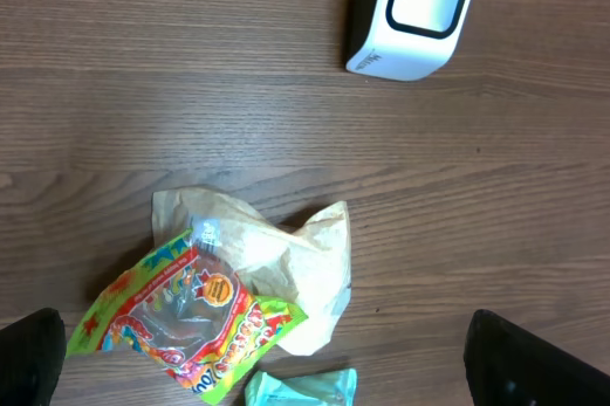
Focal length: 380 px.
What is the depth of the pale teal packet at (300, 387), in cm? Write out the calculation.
Real size ~ 11.3 cm
Endpoints: (246, 387), (355, 387)
Apparent size = 355 - 246 = 109 px
Depth = focal length * real size / apparent size = 380 * 11.3 / 109 = 39.4 cm
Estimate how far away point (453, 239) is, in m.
0.43
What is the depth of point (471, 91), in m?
0.43
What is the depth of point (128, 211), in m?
0.34
